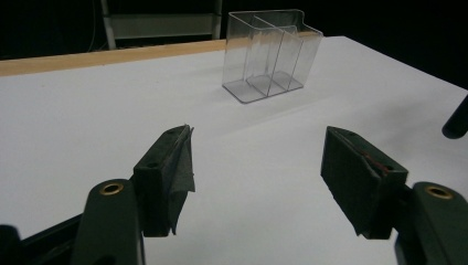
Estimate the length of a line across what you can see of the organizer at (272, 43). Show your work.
True span ≈ 13.0 cm
Edges: (225, 56), (314, 56)
Span in the image = 314 − 225 = 89 px
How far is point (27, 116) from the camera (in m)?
0.25
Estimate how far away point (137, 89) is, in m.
0.32
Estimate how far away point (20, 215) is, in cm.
17.3
